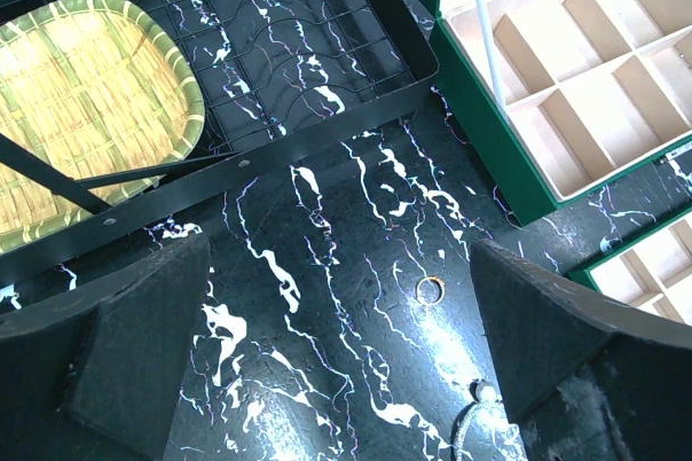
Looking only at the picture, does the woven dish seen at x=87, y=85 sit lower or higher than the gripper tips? higher
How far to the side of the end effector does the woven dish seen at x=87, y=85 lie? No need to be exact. 200 mm left
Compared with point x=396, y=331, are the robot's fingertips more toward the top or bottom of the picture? top
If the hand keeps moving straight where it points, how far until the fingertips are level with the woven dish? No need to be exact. 202 mm
